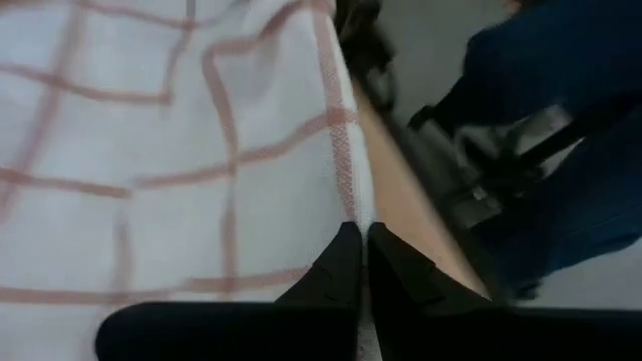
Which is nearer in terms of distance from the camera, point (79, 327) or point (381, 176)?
point (79, 327)

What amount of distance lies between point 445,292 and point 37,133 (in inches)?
9.72

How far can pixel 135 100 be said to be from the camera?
0.731 ft

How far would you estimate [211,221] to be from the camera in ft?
0.641

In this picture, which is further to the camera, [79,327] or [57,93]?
[57,93]

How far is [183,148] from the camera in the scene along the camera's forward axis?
214mm

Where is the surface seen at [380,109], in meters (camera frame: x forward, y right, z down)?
(0.264, 0.046, -0.060)

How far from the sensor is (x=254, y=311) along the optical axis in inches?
1.36

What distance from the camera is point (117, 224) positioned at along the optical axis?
0.622 feet

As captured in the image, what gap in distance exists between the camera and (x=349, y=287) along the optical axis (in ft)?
0.208

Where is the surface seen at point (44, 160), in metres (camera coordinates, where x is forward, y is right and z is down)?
(0.193, -0.168, -0.014)

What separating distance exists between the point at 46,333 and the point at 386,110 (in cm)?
25.3

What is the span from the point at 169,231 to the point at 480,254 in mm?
210

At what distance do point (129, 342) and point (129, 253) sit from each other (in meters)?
0.173

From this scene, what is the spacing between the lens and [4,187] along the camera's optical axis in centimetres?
18.1

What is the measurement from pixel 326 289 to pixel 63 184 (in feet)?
0.664

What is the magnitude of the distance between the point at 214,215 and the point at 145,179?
0.167 ft

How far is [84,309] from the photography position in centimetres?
16.6

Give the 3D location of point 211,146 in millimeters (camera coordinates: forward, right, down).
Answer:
(214, -74, -24)

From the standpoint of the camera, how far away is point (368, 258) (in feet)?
0.291

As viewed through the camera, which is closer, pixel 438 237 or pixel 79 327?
pixel 79 327
